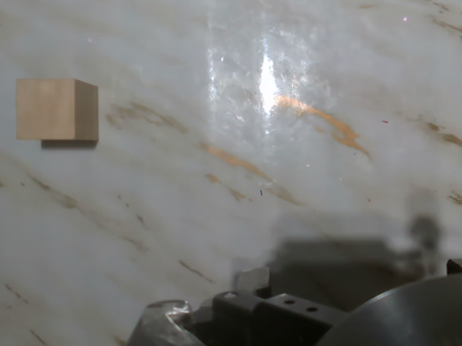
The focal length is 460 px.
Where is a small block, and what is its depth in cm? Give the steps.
Position in the image: (55, 100)
Edges: (57, 79), (57, 139)
Span in pixels = 139 - 79 = 60 px
Real span: about 4.9 cm
Distance = focal length * real span / span in pixels = 460 * 4.9 / 60 = 37.6 cm
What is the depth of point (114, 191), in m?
0.428
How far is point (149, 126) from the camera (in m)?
0.427
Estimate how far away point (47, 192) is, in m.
0.429
